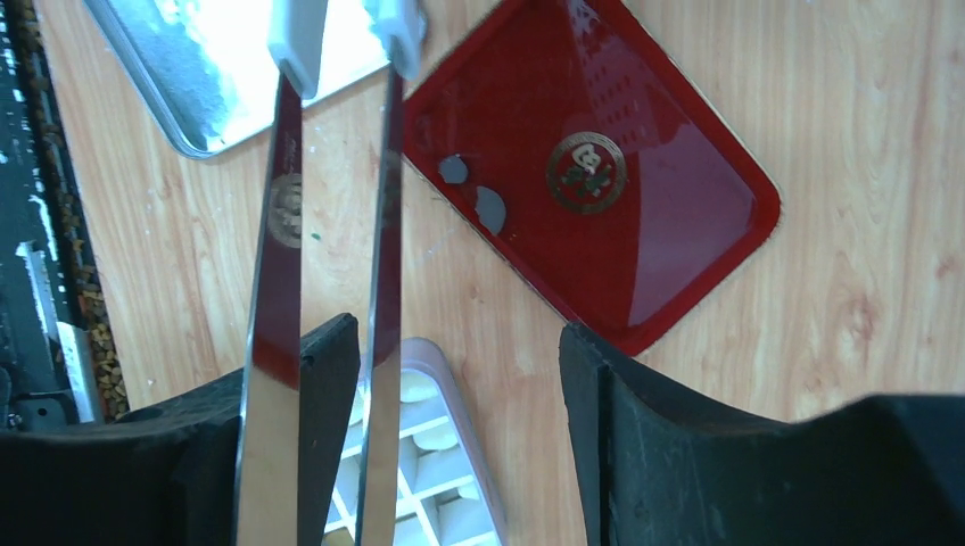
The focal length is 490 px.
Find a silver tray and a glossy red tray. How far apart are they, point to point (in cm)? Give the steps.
Silver tray: pixel (189, 46), depth ≈ 31.2 cm
Glossy red tray: pixel (577, 124), depth ≈ 33.1 cm
Offset in the image plane ≈ 25.8 cm
Depth offset = 33.1 - 31.2 = 1.9 cm
Straight-line distance = √(offset in the image plane² + depth offset²) = √(25.8² + 1.9²) = 25.9 cm
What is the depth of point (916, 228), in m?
0.356
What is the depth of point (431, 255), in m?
0.346
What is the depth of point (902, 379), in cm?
37.9
